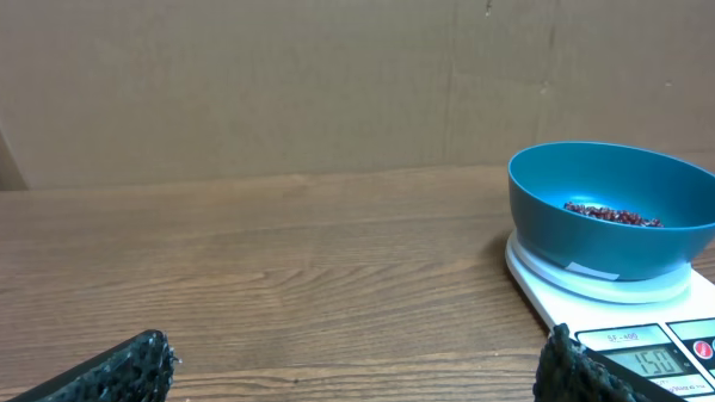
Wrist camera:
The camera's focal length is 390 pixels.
To have my jaws aim straight at the display at x=654, y=360, which way in my camera view: up or down?
Answer:
Down in the wrist-cam view.
What is the depth gap between the gripper fingertips and the display at x=654, y=360, along the approach direction only?
Answer:
12.5 cm ahead.
Would lining up on the display at x=654, y=360 mean heading right?
Answer:
yes
